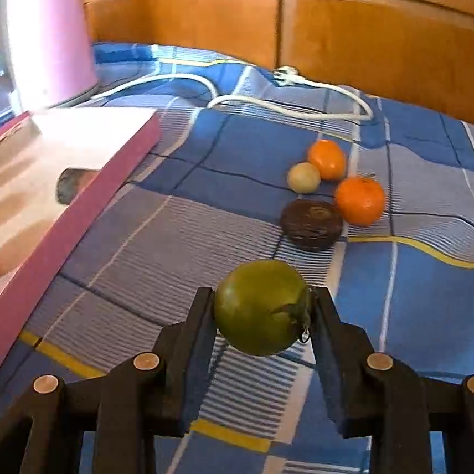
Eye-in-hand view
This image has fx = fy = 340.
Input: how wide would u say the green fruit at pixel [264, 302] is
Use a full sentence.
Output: From the image, the width of the green fruit at pixel [264, 302] is estimated at 0.032 m.
